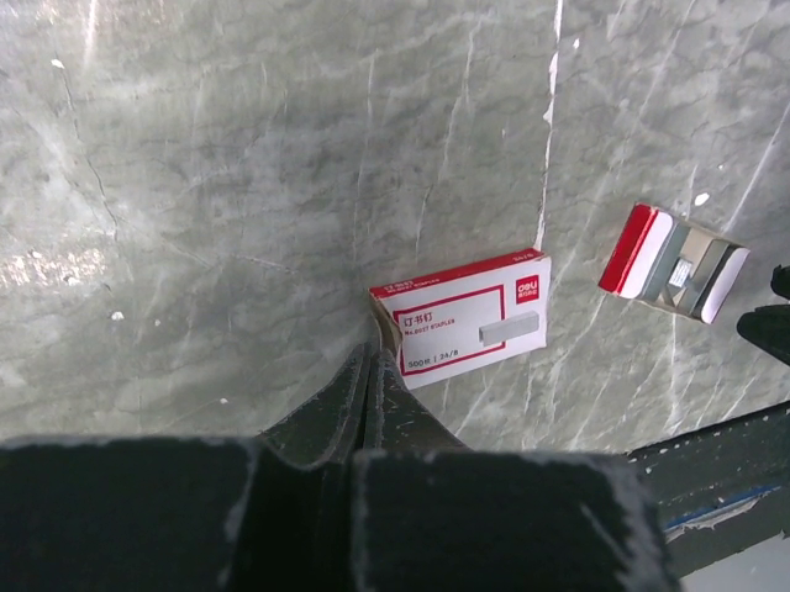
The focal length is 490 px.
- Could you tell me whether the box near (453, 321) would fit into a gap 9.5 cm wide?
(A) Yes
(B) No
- (A) Yes
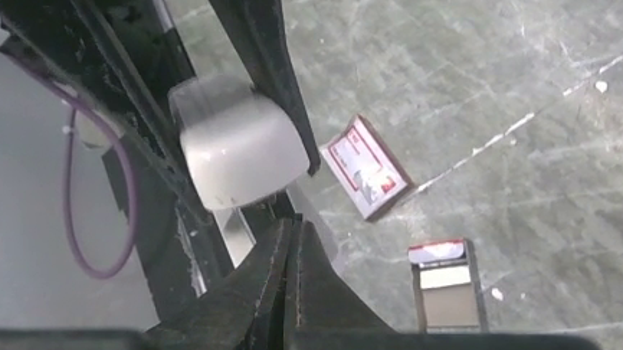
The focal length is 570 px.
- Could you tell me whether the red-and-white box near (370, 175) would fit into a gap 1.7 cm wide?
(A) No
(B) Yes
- (A) No
